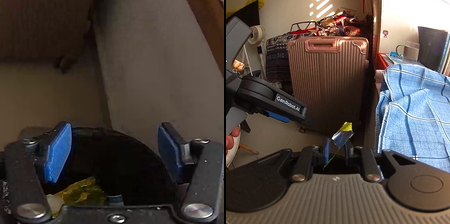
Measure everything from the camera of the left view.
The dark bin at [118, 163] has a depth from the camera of 515 millimetres.
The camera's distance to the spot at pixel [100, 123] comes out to 913 millimetres.
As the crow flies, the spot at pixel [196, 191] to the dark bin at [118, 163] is 449 millimetres.
